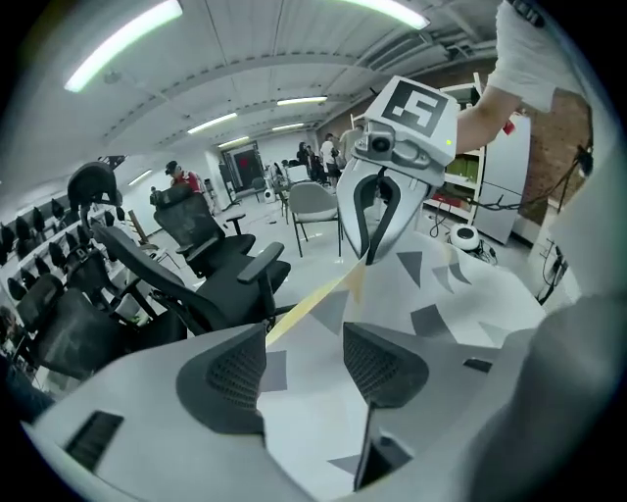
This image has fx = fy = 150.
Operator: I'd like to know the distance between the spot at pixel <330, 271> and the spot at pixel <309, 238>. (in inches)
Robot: 28.8 inches.
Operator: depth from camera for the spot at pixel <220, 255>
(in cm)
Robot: 107.1 centimeters.
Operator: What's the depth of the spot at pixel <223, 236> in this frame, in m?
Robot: 1.397 meters.
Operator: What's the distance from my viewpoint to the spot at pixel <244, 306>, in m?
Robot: 0.608 meters.
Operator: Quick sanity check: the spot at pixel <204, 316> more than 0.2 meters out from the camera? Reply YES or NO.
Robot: YES.
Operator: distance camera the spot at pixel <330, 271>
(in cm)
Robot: 141.8 centimeters.
